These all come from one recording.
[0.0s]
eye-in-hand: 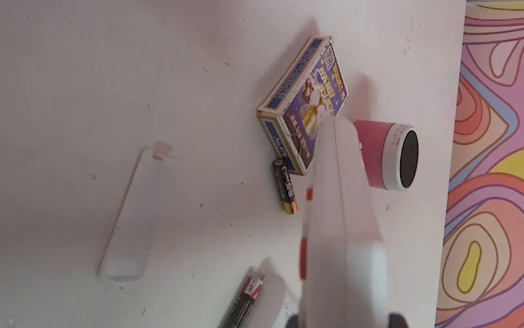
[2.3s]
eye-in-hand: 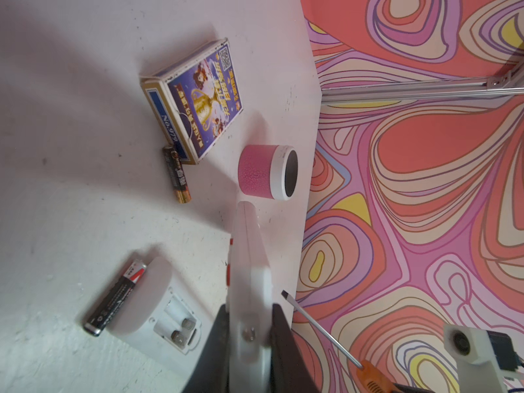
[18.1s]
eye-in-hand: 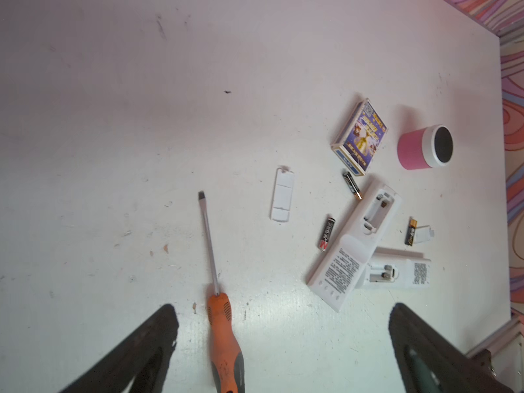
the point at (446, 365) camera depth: 5.9 centimeters
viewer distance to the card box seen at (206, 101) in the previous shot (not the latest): 16.6 centimeters
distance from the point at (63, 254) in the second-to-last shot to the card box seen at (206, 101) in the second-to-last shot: 12.7 centimeters
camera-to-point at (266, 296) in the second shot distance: 7.7 centimeters
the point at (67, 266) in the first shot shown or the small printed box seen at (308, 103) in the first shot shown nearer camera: the point at (67, 266) in the first shot shown
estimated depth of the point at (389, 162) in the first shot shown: 37.9 centimeters
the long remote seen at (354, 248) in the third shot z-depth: 28.2 centimeters
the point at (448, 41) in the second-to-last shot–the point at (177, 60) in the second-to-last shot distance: 63.6 centimeters
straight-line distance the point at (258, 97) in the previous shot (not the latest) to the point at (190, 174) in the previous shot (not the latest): 15.9 centimeters
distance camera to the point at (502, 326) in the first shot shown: 75.7 centimeters
